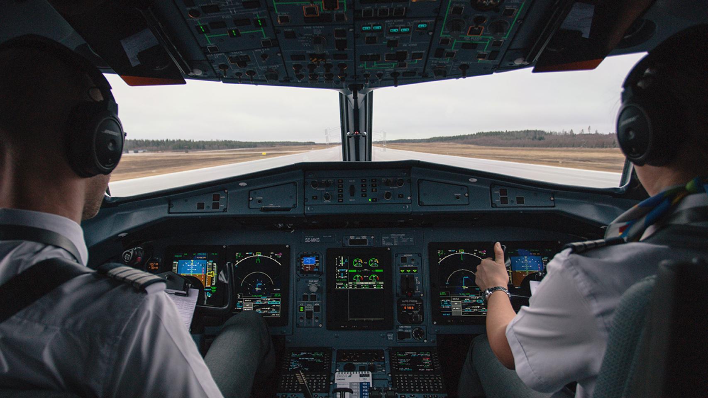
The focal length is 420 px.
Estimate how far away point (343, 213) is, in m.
0.999
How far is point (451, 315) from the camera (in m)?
1.025
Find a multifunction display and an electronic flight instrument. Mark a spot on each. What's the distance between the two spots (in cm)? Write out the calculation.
Multifunction display: pixel (359, 289), depth: about 104.8 cm
Electronic flight instrument: pixel (262, 280), depth: about 105.2 cm
Offset across the image: about 24.3 cm
Depth offset = 105.2 - 104.8 = 0.4 cm
Straight-line distance = sqrt(offset across the image^2 + depth offset^2) = sqrt(24.3^2 + 0.4^2) = 24.3 cm
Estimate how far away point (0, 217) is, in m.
0.398
